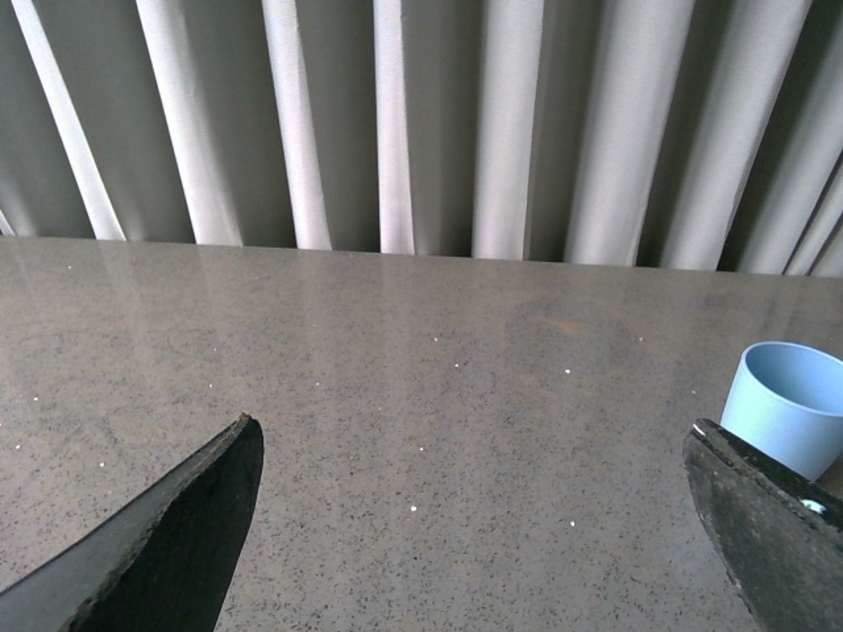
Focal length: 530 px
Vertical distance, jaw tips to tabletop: 0.241 metres
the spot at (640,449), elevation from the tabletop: 0.000 metres
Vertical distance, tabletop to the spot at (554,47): 0.270 metres
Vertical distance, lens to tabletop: 0.313 metres
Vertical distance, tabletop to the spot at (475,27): 0.288 metres
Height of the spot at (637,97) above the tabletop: 0.223 metres
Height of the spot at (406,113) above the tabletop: 0.199 metres
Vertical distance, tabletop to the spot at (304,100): 0.210 metres
